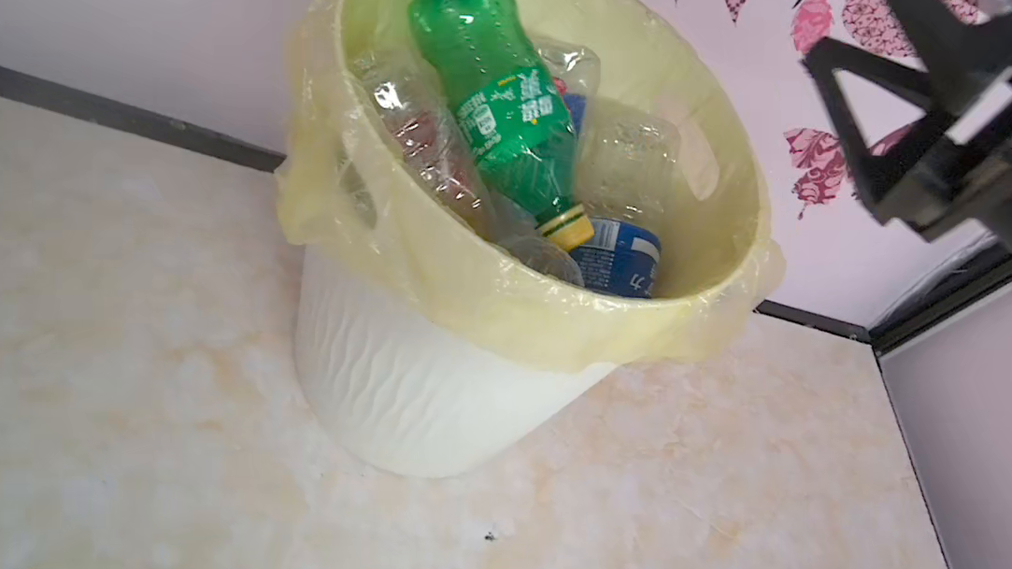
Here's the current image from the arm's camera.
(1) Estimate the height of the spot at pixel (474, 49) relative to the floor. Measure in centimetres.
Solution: Approximately 28.6 cm.
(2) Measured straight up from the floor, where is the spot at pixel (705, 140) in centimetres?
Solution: Approximately 27.4 cm.
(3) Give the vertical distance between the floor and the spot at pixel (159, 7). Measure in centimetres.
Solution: Approximately 9.4 cm.
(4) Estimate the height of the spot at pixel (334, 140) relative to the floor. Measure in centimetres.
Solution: Approximately 28.7 cm.
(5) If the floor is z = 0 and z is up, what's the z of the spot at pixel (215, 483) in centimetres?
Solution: Approximately 0.0 cm.
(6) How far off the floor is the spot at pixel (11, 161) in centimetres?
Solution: Approximately 0.0 cm.
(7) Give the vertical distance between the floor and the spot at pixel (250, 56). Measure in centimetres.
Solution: Approximately 7.8 cm.
